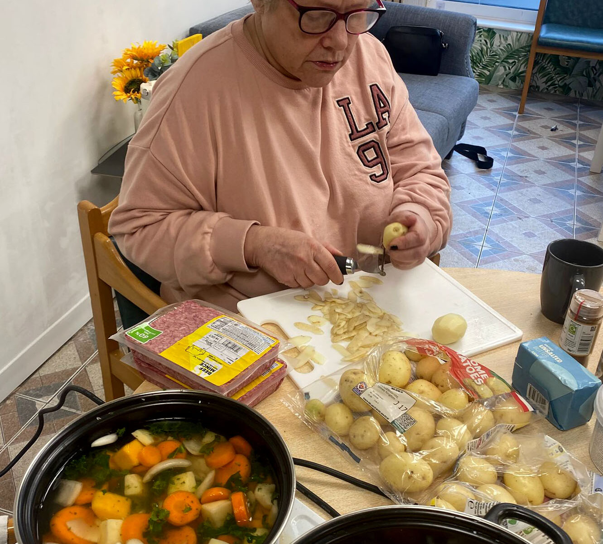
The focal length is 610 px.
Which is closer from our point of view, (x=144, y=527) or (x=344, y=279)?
(x=144, y=527)

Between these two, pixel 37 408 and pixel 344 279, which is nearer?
pixel 344 279

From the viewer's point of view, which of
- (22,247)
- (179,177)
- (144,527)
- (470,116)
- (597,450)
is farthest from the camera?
(470,116)

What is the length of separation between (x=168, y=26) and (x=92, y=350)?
146 centimetres

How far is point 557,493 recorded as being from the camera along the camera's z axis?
27.9 inches

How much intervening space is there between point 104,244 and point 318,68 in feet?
1.76

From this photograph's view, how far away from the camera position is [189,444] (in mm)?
715

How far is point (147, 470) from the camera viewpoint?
2.29 ft

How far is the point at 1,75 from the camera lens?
179 cm

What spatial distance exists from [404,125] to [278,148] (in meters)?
0.36

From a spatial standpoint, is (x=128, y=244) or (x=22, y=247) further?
(x=22, y=247)

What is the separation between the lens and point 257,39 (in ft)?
3.85

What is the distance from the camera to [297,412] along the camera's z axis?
2.83 feet

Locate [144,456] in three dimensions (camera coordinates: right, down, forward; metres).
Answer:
(-0.18, 0.21, 0.70)

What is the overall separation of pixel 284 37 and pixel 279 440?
0.76m

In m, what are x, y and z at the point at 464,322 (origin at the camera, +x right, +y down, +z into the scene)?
(0.28, 0.09, 1.03)

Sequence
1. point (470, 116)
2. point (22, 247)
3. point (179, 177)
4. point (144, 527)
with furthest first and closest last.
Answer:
point (470, 116), point (22, 247), point (179, 177), point (144, 527)

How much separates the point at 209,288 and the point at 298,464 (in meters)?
0.54

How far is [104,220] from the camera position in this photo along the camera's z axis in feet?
4.07

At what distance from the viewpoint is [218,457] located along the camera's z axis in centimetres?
70

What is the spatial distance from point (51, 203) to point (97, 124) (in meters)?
0.39

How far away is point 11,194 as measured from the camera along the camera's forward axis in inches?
75.9

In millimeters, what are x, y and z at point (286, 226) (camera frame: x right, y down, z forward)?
(-32, -93, 1253)
